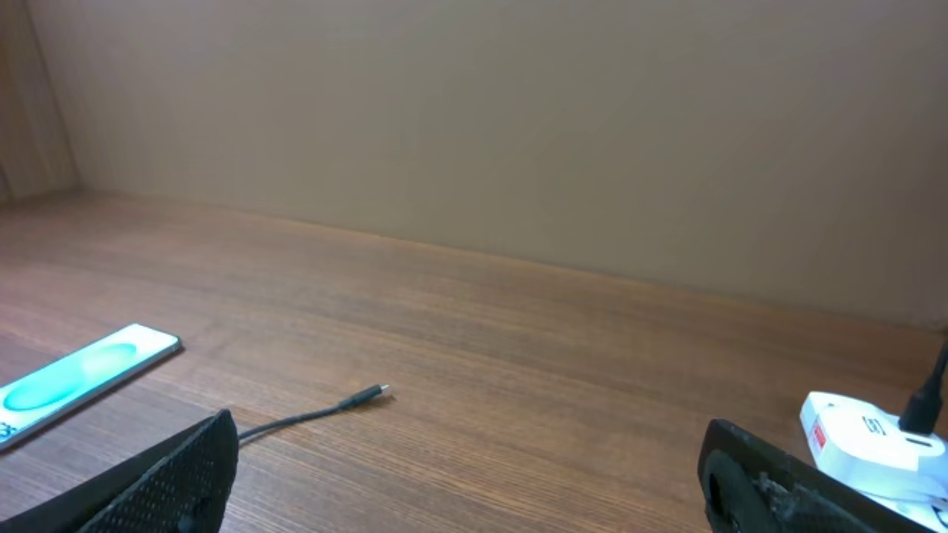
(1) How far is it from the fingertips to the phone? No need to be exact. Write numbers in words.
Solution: four hundred twenty-seven millimetres
